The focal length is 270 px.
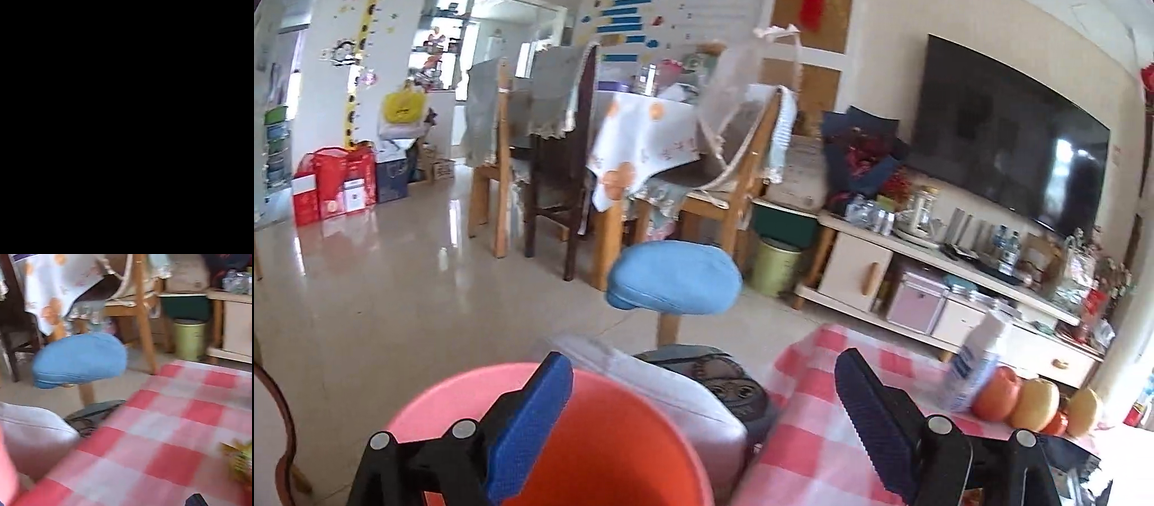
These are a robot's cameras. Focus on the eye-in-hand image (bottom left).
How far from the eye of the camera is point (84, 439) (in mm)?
349

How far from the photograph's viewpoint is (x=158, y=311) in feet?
5.189

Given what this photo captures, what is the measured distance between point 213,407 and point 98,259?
108.5 centimetres

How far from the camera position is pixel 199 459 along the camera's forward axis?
0.948ft

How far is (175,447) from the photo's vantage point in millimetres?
311

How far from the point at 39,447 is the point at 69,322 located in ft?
4.132

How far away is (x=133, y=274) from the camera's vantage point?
127.8cm

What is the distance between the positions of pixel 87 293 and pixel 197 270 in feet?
2.156

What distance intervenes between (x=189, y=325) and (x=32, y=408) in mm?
1277

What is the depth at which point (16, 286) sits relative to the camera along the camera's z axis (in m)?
1.246

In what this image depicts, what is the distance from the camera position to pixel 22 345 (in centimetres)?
172.7

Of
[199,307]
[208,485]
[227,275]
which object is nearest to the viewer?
[208,485]

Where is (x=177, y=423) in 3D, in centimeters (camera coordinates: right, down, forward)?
(7.2, 5.8, 35.5)

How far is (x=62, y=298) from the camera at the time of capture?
1.295m

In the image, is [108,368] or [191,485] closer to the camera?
[191,485]

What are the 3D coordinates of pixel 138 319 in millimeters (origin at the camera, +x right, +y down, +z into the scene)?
(71, -324, 1386)

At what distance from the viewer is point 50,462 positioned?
37.2 centimetres

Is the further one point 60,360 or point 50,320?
point 50,320

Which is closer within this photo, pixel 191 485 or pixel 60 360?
pixel 191 485

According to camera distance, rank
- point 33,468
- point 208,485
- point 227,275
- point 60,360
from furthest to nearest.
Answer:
point 227,275
point 60,360
point 33,468
point 208,485

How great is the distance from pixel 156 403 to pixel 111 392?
1012 mm

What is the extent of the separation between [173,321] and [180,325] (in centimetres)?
6.9

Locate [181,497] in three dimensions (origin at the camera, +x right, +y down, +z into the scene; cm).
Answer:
(5.9, 11.5, 24.3)
